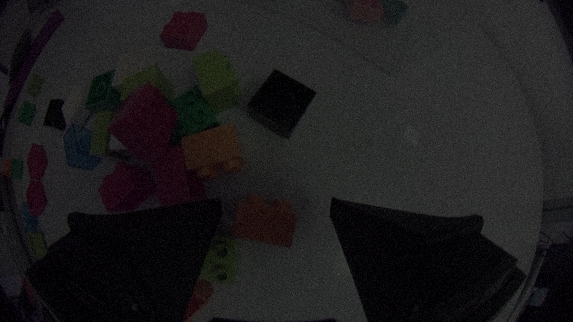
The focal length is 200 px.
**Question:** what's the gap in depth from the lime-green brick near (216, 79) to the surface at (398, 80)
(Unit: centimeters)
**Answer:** 4.4 centimetres

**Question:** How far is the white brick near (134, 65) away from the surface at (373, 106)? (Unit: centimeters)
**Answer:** 19.7 centimetres

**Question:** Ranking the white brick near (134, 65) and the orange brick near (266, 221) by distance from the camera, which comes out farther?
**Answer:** the white brick

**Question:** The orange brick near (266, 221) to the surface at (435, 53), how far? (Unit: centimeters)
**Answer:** 26.2 centimetres

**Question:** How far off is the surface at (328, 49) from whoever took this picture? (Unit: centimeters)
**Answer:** 15.7 centimetres

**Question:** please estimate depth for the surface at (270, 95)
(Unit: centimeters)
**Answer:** 12.8 centimetres

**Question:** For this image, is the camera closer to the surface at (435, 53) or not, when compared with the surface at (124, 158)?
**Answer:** no

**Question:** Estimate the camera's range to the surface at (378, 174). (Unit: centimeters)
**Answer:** 13.9 centimetres

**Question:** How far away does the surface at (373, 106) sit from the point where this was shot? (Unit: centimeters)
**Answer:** 14.9 centimetres

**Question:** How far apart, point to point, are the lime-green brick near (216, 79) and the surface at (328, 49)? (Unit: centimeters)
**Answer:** 10.2 centimetres

